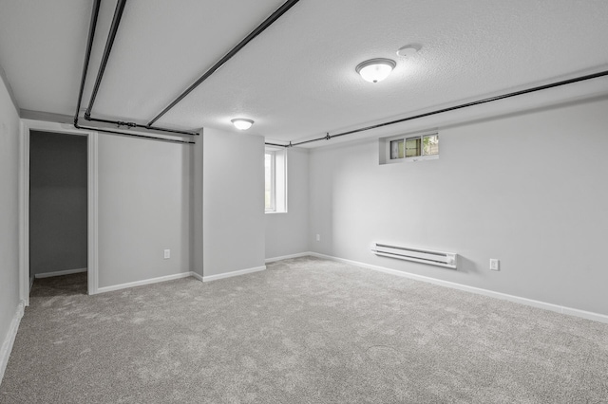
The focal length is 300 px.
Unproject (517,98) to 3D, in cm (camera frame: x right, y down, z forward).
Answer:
(213, -104, 304)

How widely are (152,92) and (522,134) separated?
4.02 m

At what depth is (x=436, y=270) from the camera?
429 cm

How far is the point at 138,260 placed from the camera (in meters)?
4.23

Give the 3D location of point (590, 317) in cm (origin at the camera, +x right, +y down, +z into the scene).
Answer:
(288, 116, 306)

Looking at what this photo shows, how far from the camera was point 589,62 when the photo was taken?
229cm

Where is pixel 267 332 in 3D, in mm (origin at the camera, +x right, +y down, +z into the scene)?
(-332, 1187, 2770)

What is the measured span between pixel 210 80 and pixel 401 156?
11.0 feet

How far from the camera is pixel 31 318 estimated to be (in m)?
3.08

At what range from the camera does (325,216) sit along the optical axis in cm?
600

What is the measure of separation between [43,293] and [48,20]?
3.58 meters

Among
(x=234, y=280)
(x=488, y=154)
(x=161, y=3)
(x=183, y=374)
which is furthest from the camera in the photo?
(x=234, y=280)

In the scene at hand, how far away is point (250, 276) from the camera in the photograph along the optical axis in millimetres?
4699

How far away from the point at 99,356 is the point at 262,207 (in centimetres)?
310

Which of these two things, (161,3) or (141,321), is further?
(141,321)

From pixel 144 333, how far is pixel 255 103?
2483mm

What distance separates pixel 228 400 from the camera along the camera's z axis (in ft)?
6.05

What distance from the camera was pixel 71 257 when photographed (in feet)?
16.4

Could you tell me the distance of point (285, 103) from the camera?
330 cm

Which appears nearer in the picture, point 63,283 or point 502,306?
point 502,306

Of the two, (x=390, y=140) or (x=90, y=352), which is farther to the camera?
(x=390, y=140)

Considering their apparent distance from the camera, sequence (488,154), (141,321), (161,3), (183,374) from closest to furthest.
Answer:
(161,3) → (183,374) → (141,321) → (488,154)

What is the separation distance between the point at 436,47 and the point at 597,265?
2.82 m
